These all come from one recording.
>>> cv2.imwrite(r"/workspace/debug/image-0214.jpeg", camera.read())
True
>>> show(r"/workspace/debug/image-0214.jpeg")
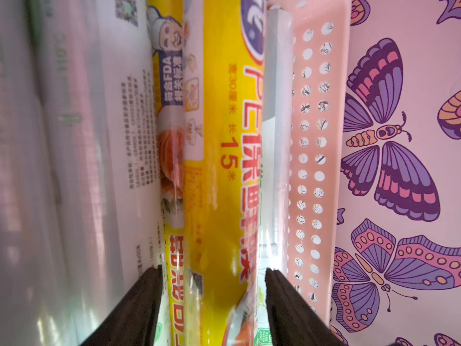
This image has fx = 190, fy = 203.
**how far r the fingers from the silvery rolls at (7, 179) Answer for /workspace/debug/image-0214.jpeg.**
3.5 in

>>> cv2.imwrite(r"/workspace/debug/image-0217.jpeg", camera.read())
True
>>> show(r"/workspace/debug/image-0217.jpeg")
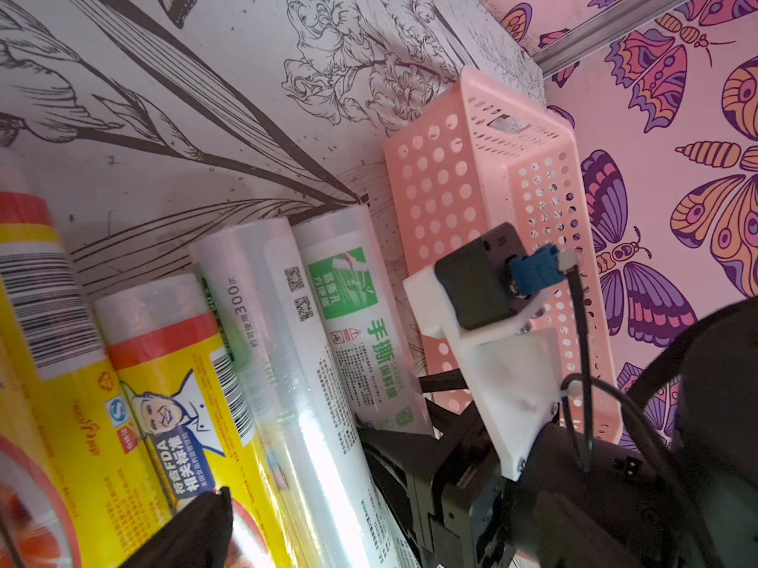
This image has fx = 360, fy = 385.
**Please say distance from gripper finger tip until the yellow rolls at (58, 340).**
4.4 in

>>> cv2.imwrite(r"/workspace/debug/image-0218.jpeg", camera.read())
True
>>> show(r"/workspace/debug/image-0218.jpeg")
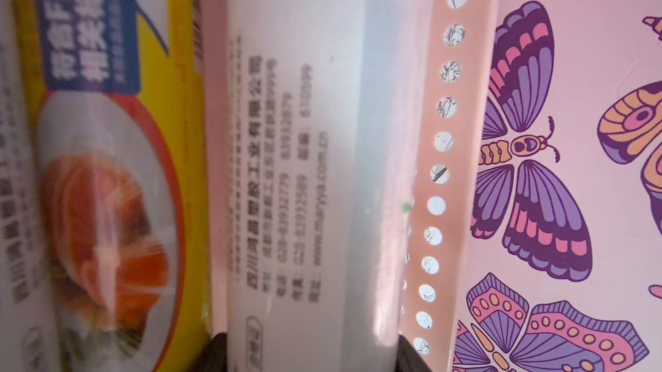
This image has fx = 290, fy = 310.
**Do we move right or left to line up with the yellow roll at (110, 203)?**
left

